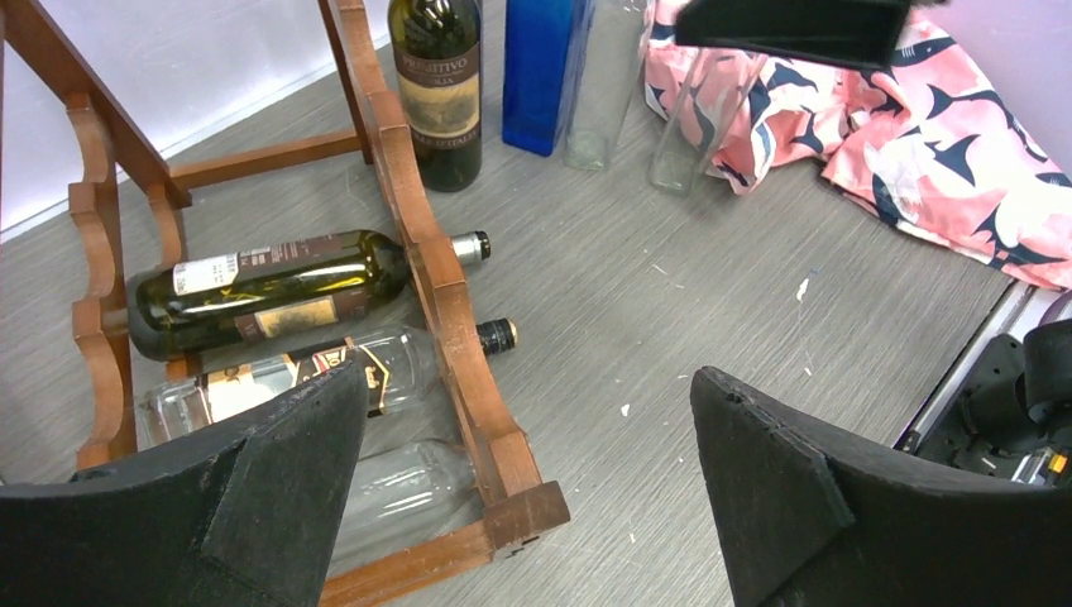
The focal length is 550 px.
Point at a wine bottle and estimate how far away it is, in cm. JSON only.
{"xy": [250, 296], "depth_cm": 42.3}
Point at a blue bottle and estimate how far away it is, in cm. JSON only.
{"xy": [560, 47], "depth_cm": 48.5}
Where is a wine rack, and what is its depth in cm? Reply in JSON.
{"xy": [526, 511], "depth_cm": 19.1}
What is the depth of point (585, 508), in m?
0.448
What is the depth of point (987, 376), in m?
0.517
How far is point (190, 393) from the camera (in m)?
0.374
